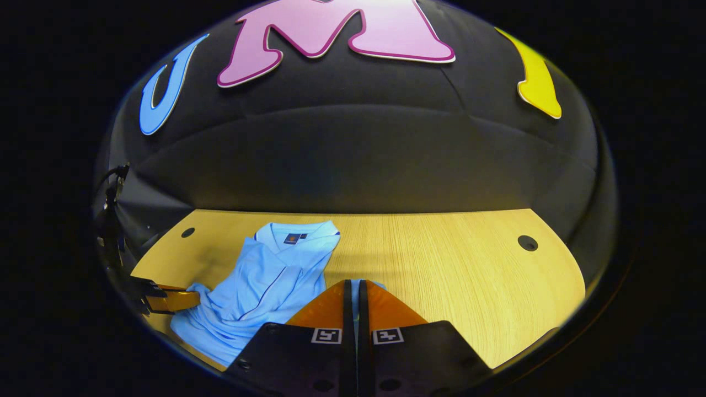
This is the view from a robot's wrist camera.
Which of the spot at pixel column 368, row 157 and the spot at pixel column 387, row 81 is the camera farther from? spot at pixel column 368, row 157
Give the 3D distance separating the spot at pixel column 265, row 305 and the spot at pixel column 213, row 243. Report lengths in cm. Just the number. 24.9
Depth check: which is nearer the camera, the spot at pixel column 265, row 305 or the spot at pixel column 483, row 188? spot at pixel column 265, row 305
